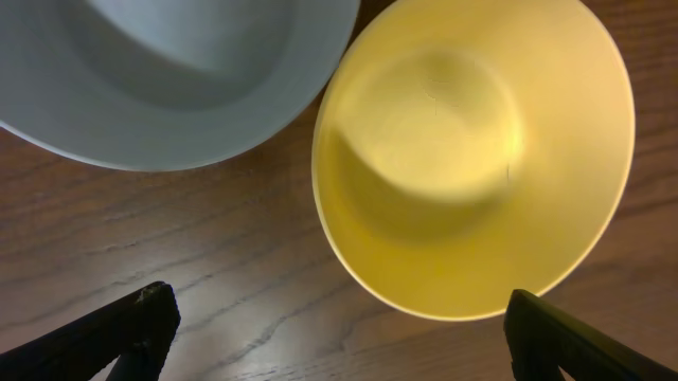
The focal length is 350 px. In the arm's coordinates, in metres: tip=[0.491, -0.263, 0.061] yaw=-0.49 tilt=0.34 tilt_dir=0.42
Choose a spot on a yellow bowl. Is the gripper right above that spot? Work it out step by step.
Yellow bowl: pixel (474, 141)
Going straight down, the gripper lands at: (305, 240)
Offset right in the image ≈ 0.081 m
Offset up in the image ≈ 0.046 m
Image right, in the arm's axes = (cos(yaw), sin(yaw)) = (cos(-0.49), sin(-0.49)) = (0.882, -0.471)
Image up, in the arm's axes = (-sin(yaw), cos(yaw)) = (0.471, 0.882)
Move = offset right × image right + offset up × image up = 0.081 × (0.882, -0.471) + 0.046 × (0.471, 0.882) = (0.093, 0.002) m
Target = tip + move = (0.491, -0.263) + (0.093, 0.002) = (0.584, -0.261) m
Distance to move = √(0.093² + 0.002²) = 0.093 m
Lined up (within 0.02 m)? 0.093 ≥ 0.02, so no
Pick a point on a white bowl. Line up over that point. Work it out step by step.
White bowl: pixel (152, 85)
Going straight down, the gripper lands at: (305, 240)
Offset right in the image ≈ -0.060 m
Offset up in the image ≈ 0.069 m
Image right, in the arm's axes = (cos(yaw), sin(yaw)) = (cos(-0.49), sin(-0.49)) = (0.882, -0.471)
Image up, in the arm's axes = (-sin(yaw), cos(yaw)) = (0.471, 0.882)
Move = offset right × image right + offset up × image up = -0.060 × (0.882, -0.471) + 0.069 × (0.471, 0.882) = (-0.020, 0.089) m
Target = tip + move = (0.491, -0.263) + (-0.020, 0.089) = (0.471, -0.174) m
Distance to move = √((-0.020)² + 0.089²) = 0.091 m
Already lined up (within 0.02 m)? 0.091 ≥ 0.02, so no
